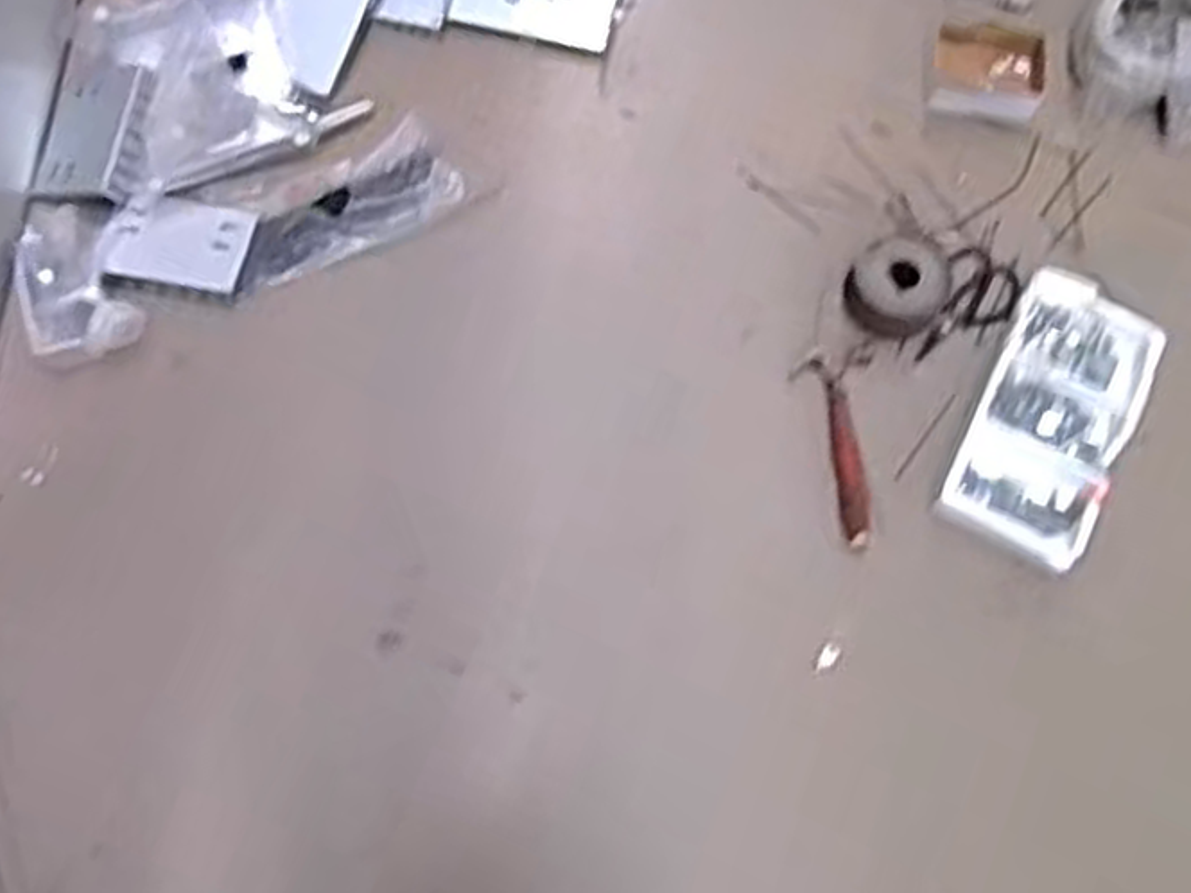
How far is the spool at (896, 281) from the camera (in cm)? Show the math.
Edge pixels: (841, 287), (951, 287)
Physical span ≈ 13.4 cm
Apparent span = 951 − 841 = 110 px
Focal length ≈ 1280 px
Depth = focal length × physical span ÷ apparent span = 1280 × 13.4 ÷ 110 = 155.9 cm
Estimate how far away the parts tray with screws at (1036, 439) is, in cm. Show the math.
Edge pixels: (1099, 286), (994, 541)
Physical span ≈ 32.2 cm
Apparent span = √((1099 − 994)² + (541 − 286)²) = 276 px
Depth = focal length × physical span ÷ apparent span = 1280 × 32.2 ÷ 276 = 149.3 cm
